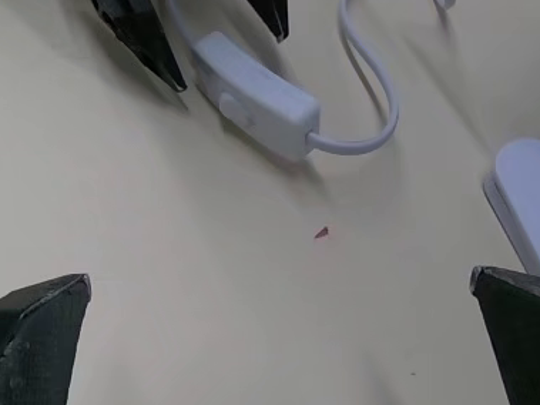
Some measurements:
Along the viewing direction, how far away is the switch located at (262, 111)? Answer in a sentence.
I'd say 213 millimeters.
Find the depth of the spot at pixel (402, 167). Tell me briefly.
Depth: 236 millimeters.
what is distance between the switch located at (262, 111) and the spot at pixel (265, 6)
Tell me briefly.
About 52 millimeters apart.
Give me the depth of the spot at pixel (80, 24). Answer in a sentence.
The spot at pixel (80, 24) sits about 237 millimeters away.
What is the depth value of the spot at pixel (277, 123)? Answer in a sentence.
It's roughly 211 millimeters from the lens.
